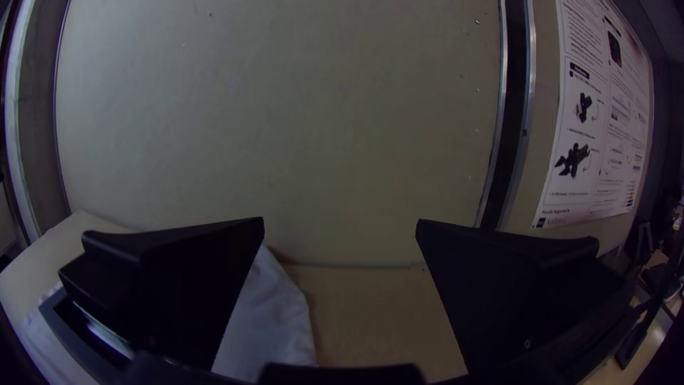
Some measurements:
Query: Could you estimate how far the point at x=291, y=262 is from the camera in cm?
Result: 54.6
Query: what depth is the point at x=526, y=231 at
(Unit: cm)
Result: 53.7
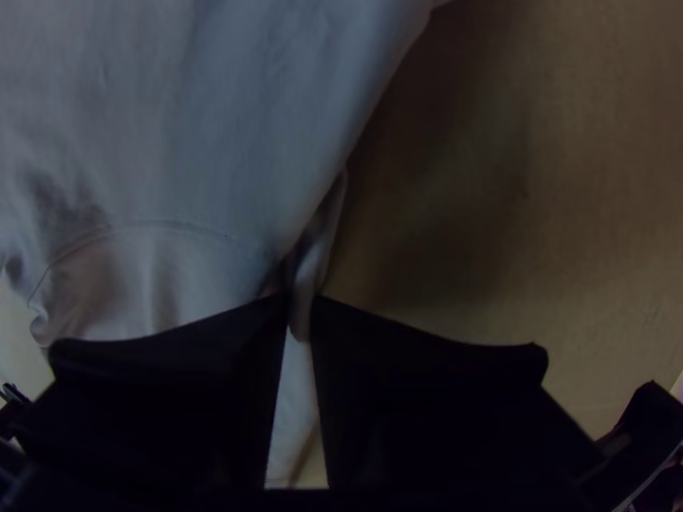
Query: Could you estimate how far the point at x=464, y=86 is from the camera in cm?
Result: 9.1
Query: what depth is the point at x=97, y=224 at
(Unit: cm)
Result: 10.1
